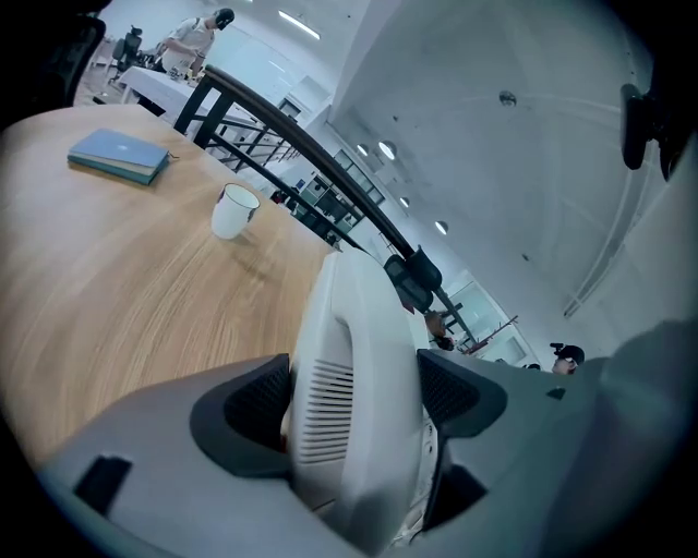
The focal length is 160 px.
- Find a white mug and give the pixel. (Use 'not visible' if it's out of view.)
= (235, 210)
